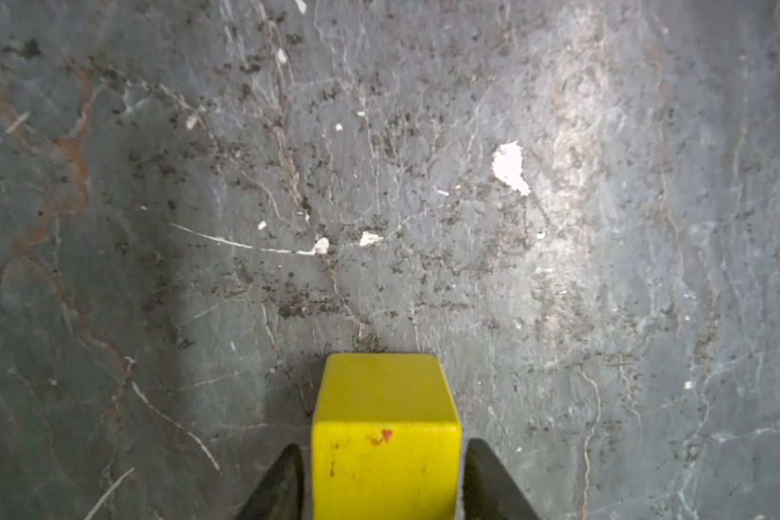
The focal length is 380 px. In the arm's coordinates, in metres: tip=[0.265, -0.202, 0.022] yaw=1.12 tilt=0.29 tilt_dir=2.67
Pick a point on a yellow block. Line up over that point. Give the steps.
Yellow block: at (385, 482)
Where the gripper would land: (384, 468)
Offset right in the image: about 0.000 m
Offset up in the image: about 0.013 m (measured parallel to the ground, though from here the point appears below the landing spot)
Image right, in the arm's axes = (cos(yaw), sin(yaw)) = (cos(1.12), sin(1.12)) = (0.436, 0.900)
Image up, in the arm's axes = (-sin(yaw), cos(yaw)) = (-0.900, 0.436)
Move = offset right * image right + offset up * image up = 0.000 * (0.436, 0.900) + 0.013 * (-0.900, 0.436) = (-0.012, 0.006) m
New position = tip + move = (0.265, -0.202) + (-0.012, 0.006) = (0.253, -0.196) m
Length of the move = sqrt((-0.012)^2 + 0.006^2) = 0.013 m
Already lined up (within 0.02 m)? 0.013 < 0.02, so yes
